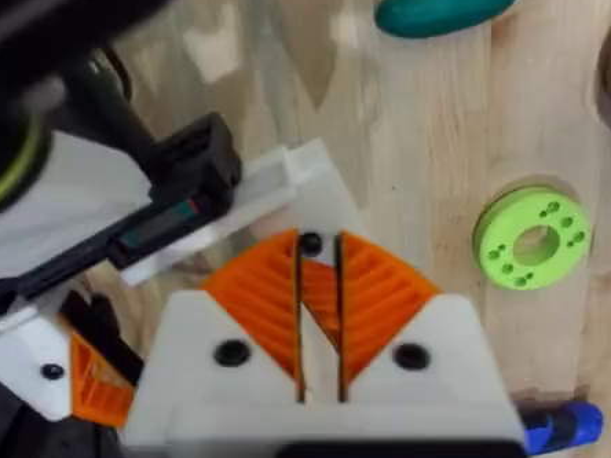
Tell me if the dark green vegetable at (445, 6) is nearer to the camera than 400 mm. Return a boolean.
True
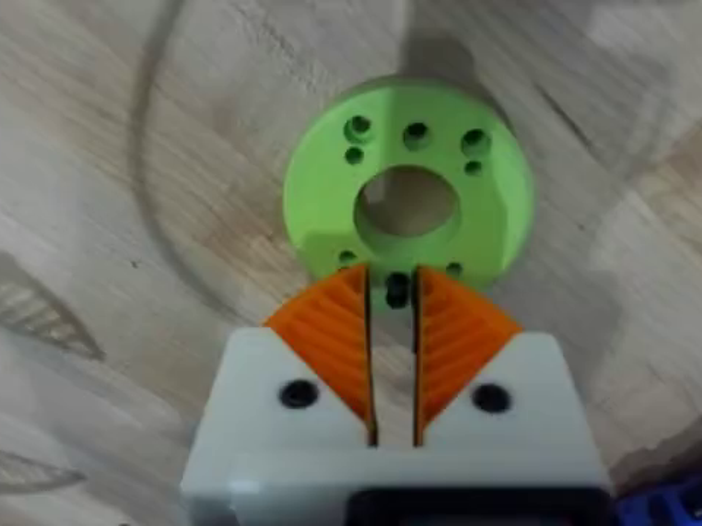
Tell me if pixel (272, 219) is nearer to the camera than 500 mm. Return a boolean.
True
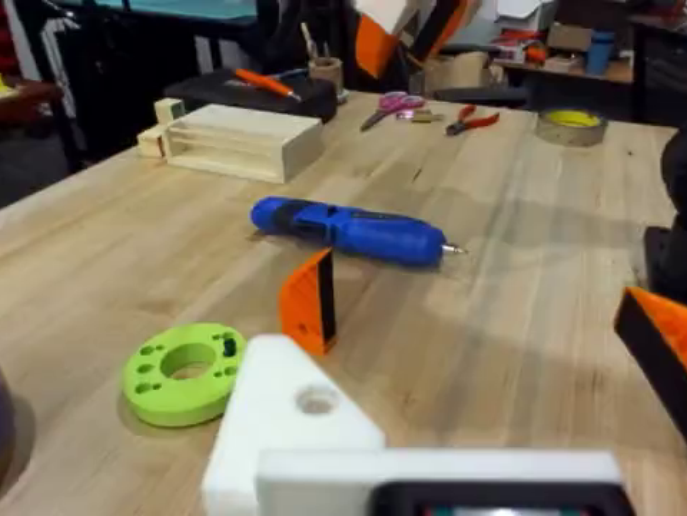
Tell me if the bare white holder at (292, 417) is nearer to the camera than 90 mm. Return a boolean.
False
